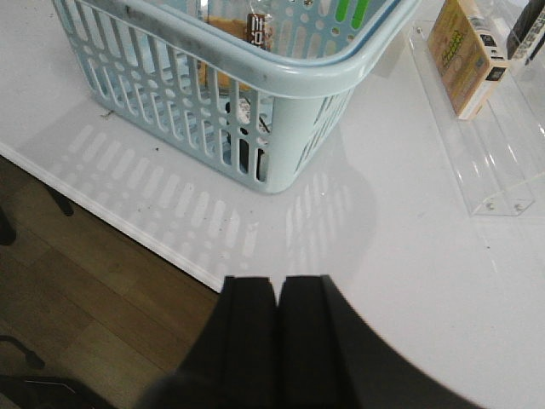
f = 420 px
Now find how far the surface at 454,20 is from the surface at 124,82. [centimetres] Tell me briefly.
Between the surface at 124,82 and the surface at 454,20, the distance is 41.0 centimetres.

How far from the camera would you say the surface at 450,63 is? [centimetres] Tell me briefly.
The surface at 450,63 has a depth from the camera of 54.1 centimetres.

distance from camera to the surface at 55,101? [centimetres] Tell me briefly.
The z-distance from the camera to the surface at 55,101 is 47.7 centimetres.

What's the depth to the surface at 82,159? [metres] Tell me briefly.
In camera coordinates, the surface at 82,159 has a depth of 0.435 metres.

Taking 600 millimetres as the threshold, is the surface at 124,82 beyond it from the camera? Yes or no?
No.

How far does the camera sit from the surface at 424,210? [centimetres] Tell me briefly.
From the viewpoint of this photo, the surface at 424,210 is 44.6 centimetres away.

